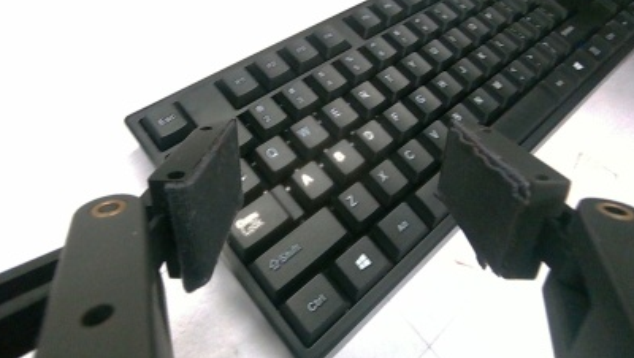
(1) Verify: the spot at (x=21, y=27) has smaller depth from the camera than the spot at (x=240, y=227).
Options: No | Yes
Solution: No
(2) For the spot at (x=431, y=274) and the spot at (x=65, y=278), whose distance to the camera is larger?
Options: the spot at (x=431, y=274) | the spot at (x=65, y=278)
Solution: the spot at (x=431, y=274)
(3) how far the spot at (x=240, y=227) from the spot at (x=630, y=189)
Options: 8.5 inches | 5.2 inches | 2.0 inches | 3.2 inches
Solution: 8.5 inches
(4) Measured from the camera, is the spot at (x=630, y=189) farther than the spot at (x=481, y=349)?
Options: No | Yes
Solution: Yes
(5) Could you estimate how far the spot at (x=274, y=209) is from the camera?
Options: 2.6 inches | 5.4 inches
Solution: 5.4 inches
